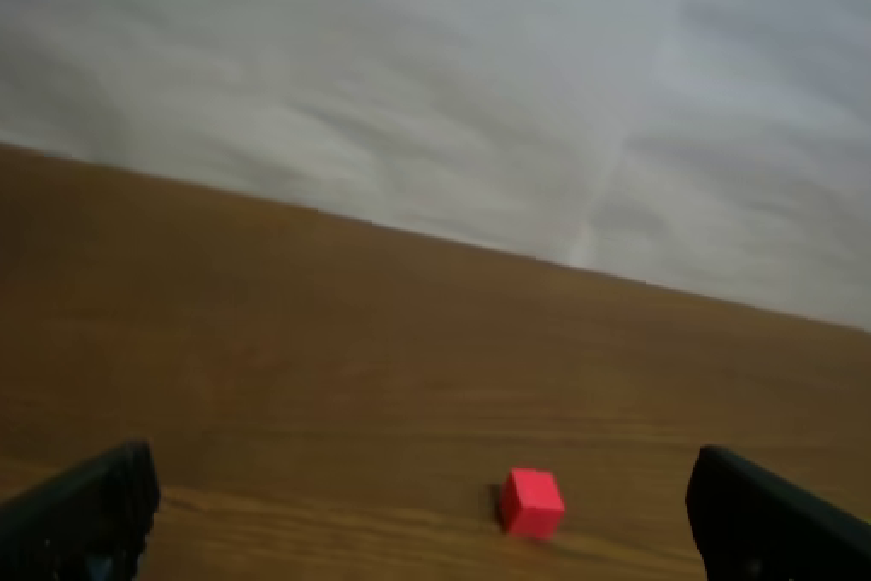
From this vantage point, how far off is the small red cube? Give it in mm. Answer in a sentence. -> In this image, the depth of the small red cube is roughly 303 mm.
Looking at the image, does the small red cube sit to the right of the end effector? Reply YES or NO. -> YES
